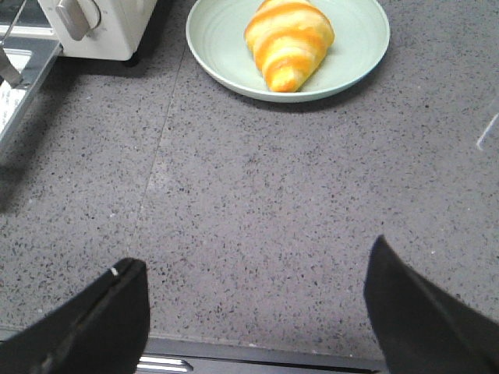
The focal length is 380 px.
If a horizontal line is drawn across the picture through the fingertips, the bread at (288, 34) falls above it.
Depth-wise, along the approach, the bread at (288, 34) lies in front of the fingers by 0.265 meters.
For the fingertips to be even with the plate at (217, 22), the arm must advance 0.340 meters.
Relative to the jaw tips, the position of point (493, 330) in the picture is lower.
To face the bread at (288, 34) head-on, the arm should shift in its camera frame up.
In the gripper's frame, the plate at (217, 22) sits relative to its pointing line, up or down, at 0.081 meters up.
